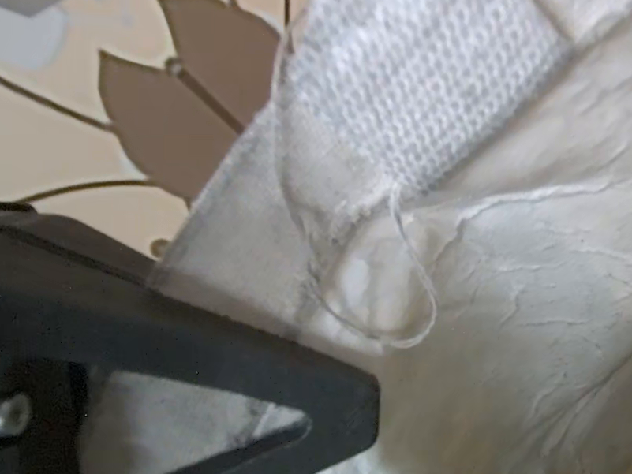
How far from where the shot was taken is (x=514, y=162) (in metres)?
0.097

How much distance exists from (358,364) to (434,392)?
0.028 m

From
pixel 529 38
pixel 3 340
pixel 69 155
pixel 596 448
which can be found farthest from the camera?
pixel 69 155

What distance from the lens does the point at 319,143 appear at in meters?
0.102

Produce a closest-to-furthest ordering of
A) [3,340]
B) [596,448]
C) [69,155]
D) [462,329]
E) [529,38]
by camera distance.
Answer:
[529,38] < [3,340] < [462,329] < [596,448] < [69,155]

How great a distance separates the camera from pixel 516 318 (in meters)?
0.131

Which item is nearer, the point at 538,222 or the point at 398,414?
the point at 538,222

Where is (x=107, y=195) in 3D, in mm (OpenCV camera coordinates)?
(-149, -26, 487)

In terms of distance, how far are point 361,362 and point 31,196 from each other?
16.09 inches

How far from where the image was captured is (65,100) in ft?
1.490

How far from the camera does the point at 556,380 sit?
0.496 feet

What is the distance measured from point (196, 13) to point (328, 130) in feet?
1.272

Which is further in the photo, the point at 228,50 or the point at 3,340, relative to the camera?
the point at 228,50

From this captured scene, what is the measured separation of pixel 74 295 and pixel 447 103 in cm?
7.2

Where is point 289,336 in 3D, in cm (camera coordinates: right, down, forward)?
(-0.4, 2.0, 11.6)

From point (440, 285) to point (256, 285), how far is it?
0.039 meters

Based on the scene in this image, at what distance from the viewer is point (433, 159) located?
0.096 meters

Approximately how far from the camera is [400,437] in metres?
0.132

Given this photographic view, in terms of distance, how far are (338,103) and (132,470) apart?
8.0 cm

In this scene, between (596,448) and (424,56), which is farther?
(596,448)

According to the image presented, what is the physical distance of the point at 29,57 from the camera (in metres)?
0.439

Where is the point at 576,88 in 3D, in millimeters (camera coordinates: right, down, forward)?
(44, -24, 84)

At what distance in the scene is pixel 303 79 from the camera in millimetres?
97
